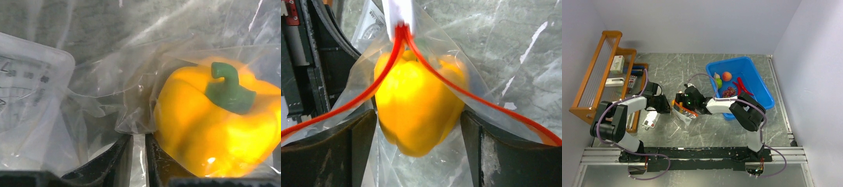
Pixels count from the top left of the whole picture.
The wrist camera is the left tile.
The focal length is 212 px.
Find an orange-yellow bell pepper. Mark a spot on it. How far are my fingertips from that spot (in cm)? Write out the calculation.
Where the fingertips would meet: at (137, 135), depth ~ 14.9 cm
Orange-yellow bell pepper: at (218, 129), depth ~ 9.7 cm
Ahead = object depth - fingertip depth = 9.7 - 14.9 = -5.2 cm
Right of the fingertips ~ 4.0 cm
Down from the fingertips ~ -0.9 cm
Total distance = sqrt(ahead**2 + right**2 + down**2) = sqrt((-5.2)**2 + 4.0**2 + (-0.9)**2) = 6.6 cm
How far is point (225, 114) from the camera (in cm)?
10.0
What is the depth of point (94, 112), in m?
0.12
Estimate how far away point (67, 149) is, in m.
0.13
